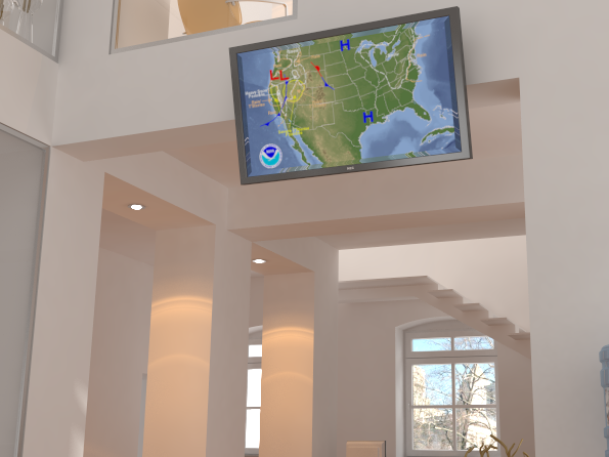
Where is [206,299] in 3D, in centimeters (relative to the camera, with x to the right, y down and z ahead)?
(-86, 63, 801)

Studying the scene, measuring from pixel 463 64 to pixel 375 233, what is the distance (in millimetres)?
5217

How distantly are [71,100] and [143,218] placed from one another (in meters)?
1.98

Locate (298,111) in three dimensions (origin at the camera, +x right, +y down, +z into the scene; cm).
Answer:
(-4, -68, 524)

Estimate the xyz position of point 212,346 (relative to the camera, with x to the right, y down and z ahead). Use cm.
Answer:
(-80, 103, 791)

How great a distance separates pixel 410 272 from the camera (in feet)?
38.3

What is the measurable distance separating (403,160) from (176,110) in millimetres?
1631

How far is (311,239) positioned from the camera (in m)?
10.1

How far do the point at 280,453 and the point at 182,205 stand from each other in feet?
11.3

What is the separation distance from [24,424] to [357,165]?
2.67 meters

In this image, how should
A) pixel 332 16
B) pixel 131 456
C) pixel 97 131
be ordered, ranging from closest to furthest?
1. pixel 332 16
2. pixel 97 131
3. pixel 131 456

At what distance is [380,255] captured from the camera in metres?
11.9

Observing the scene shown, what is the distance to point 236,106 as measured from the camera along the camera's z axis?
5.39m

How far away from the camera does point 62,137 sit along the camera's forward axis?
6.13m

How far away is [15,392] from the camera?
18.6 ft

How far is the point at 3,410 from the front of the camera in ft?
18.3

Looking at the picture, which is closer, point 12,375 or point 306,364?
point 12,375

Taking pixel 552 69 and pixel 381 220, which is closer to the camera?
pixel 552 69

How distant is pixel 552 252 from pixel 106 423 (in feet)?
24.5

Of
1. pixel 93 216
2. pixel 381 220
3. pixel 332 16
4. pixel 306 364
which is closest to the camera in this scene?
pixel 332 16

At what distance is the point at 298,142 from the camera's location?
525 cm

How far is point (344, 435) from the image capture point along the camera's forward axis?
37.9 ft

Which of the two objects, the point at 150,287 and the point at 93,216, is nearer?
the point at 93,216
